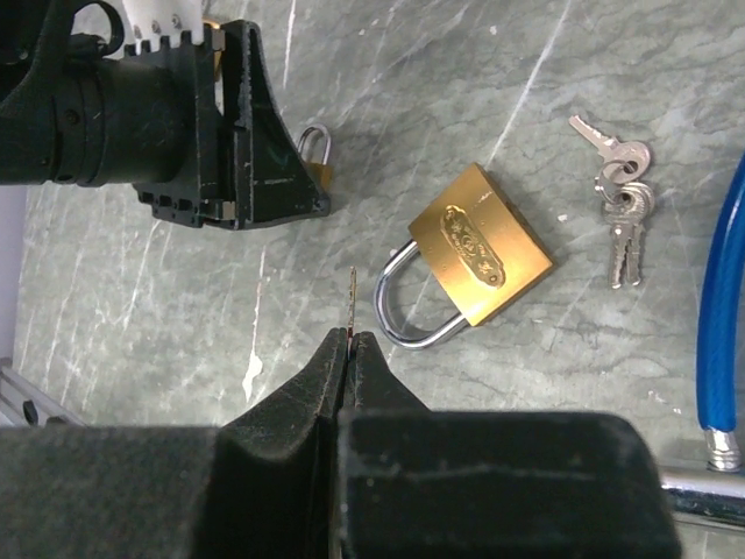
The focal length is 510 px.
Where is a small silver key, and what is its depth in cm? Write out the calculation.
Position in the image: (626, 214)
Opposite edges: (613, 288), (632, 182)
Size in pixels = √((632 - 613)² + (288 - 182)²) = 108 px
True size ≈ 4.6 cm
Distance = focal length · true size / size in pixels = 510 · 4.6 / 108 = 21.7 cm
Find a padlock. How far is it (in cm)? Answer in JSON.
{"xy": [482, 253], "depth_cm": 24.5}
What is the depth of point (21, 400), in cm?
65.5
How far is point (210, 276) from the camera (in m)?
0.411
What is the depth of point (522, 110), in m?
0.253
